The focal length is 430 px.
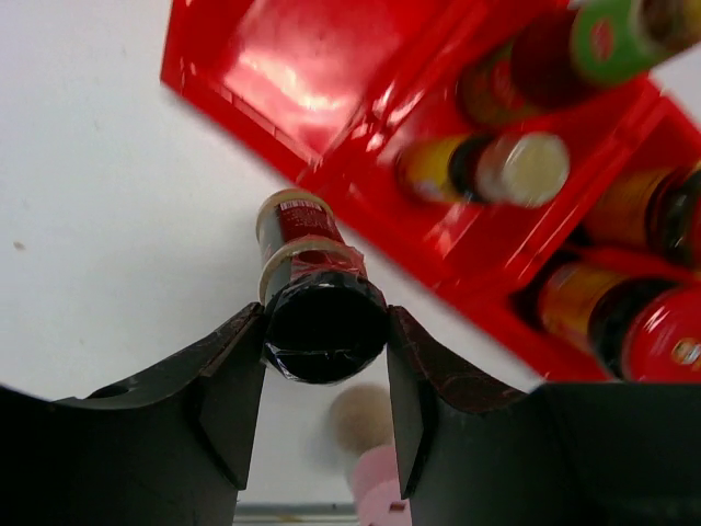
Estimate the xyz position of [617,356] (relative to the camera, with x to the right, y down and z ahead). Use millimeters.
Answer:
(147, 48, 228)

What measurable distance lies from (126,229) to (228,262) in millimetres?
75

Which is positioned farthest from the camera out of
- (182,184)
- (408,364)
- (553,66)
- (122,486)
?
(182,184)

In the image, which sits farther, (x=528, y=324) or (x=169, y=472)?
(x=528, y=324)

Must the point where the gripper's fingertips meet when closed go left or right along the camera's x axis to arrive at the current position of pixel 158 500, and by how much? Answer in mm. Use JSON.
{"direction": "left", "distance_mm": 24}

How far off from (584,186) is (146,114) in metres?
0.288

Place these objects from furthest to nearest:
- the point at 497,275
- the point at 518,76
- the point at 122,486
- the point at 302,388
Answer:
the point at 302,388
the point at 497,275
the point at 518,76
the point at 122,486

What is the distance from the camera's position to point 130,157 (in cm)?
29.8

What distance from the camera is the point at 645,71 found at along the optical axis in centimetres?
17.8

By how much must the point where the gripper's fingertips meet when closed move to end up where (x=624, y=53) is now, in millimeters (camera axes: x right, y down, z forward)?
(119, -102, 21)

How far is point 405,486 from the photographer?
100 millimetres

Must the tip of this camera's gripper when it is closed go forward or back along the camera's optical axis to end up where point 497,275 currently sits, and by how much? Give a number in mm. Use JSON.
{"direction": "forward", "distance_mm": 117}

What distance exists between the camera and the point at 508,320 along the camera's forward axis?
30.5 centimetres

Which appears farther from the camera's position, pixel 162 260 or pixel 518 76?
pixel 162 260

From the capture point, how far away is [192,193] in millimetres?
307

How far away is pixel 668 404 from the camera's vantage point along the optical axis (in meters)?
0.032

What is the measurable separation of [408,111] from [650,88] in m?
0.145

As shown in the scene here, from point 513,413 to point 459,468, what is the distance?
0.072 ft

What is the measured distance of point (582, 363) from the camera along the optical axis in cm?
31.1

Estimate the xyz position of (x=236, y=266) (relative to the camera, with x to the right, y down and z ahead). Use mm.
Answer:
(-79, 0, 321)

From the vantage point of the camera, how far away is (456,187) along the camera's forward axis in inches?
8.57

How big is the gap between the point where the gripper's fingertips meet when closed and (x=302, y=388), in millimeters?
215

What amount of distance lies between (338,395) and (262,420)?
0.215 ft

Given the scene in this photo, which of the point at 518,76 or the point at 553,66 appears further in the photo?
the point at 518,76

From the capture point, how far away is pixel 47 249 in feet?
0.996

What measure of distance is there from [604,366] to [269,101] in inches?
10.63

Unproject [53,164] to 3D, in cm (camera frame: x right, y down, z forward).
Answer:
(-19.9, -7.0, 29.3)
